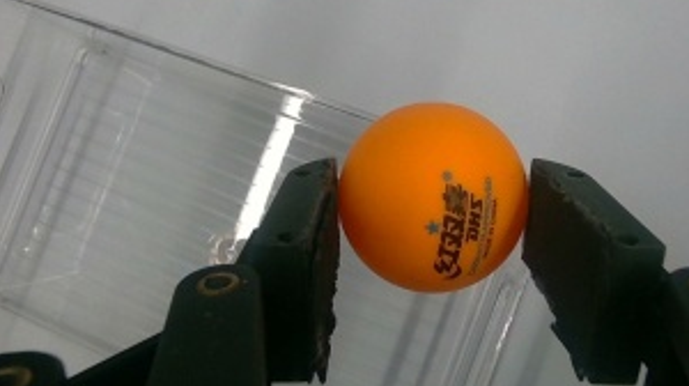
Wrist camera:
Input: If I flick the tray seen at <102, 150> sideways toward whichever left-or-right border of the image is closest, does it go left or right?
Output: left
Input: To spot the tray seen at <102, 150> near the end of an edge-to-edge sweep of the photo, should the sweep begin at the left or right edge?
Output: right
